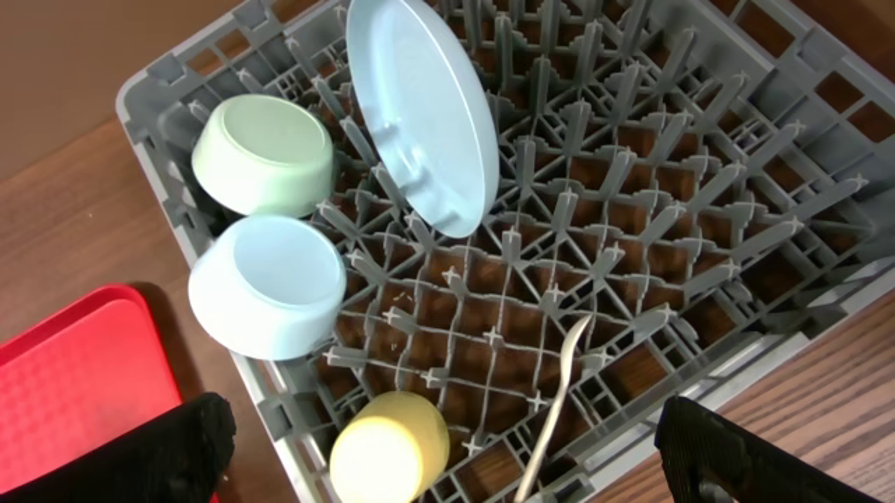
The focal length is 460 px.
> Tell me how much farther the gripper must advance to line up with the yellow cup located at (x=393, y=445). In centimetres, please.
About 12.6 centimetres along the axis.
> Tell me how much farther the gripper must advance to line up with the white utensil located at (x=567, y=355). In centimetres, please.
About 21.1 centimetres along the axis.
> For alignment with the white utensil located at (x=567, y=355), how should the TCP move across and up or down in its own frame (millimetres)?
It's 94 millimetres to the right and 146 millimetres down in the gripper's frame.
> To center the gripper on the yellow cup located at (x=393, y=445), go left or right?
Easy: left.
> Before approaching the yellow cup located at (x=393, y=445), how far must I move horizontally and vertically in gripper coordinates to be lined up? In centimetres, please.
The sideways and vertical offset from the gripper's axis to the yellow cup located at (x=393, y=445) is 3.0 centimetres to the left and 14.7 centimetres down.
